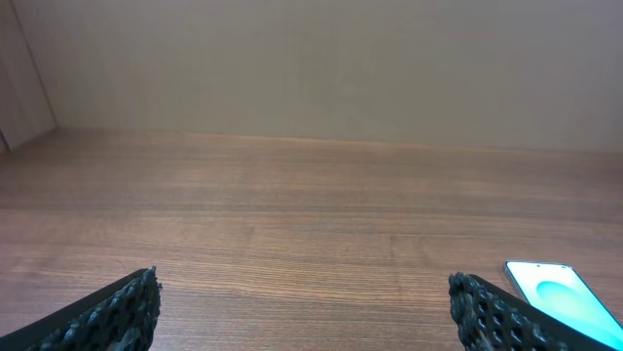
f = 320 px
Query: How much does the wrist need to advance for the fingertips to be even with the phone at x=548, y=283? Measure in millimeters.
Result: About 167 millimeters along the axis.
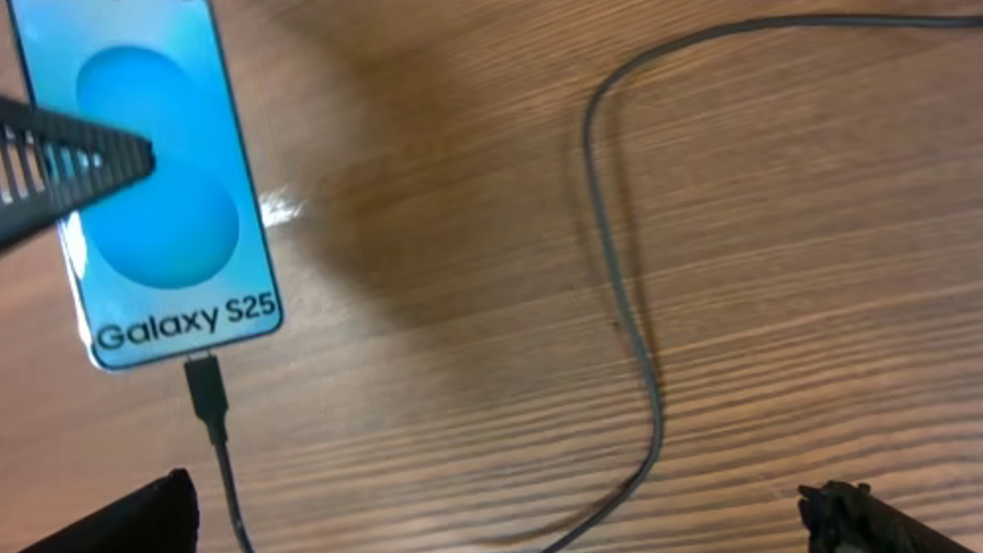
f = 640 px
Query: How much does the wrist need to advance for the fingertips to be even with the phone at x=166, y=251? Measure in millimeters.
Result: About 154 millimeters along the axis.
